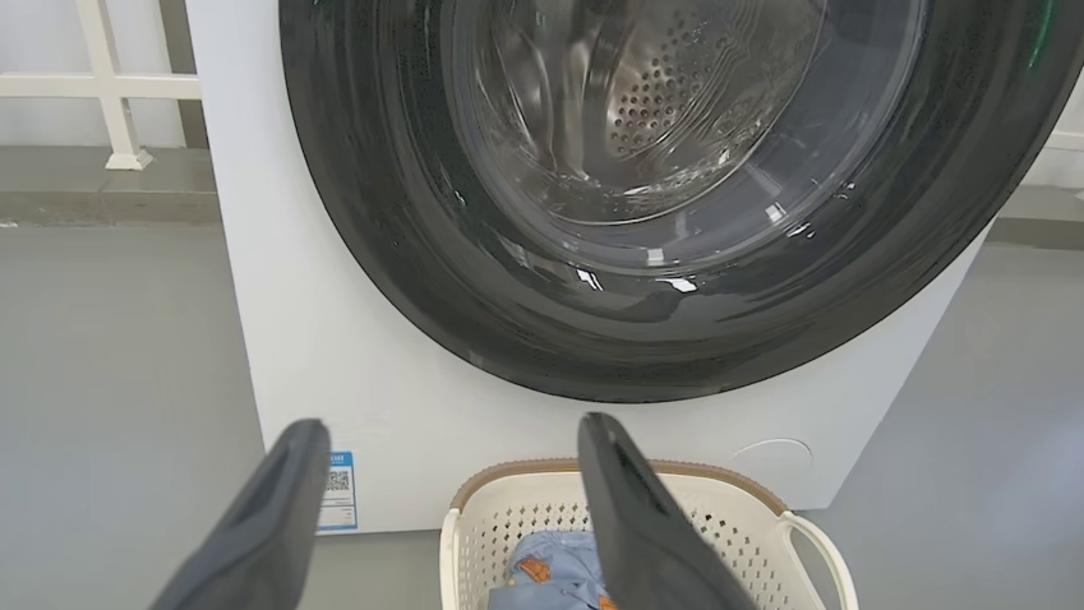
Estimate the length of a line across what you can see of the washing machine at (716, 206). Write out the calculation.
Actual span ≈ 51.7 cm
Opposite edges: (221, 206), (1000, 206)
Span in the image = 1000 − 221 = 779 px
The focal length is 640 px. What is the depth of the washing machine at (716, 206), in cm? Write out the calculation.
Distance = focal length × actual span / span in the image = 640 × 51.7 / 779 = 42.5 cm
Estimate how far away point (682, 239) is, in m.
0.495
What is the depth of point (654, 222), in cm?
49.3
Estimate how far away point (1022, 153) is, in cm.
39.8
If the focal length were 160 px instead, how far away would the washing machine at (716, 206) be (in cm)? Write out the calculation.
Distance = focal length × actual span / span in the image = 160 × 51.7 / 779 = 10.6 cm
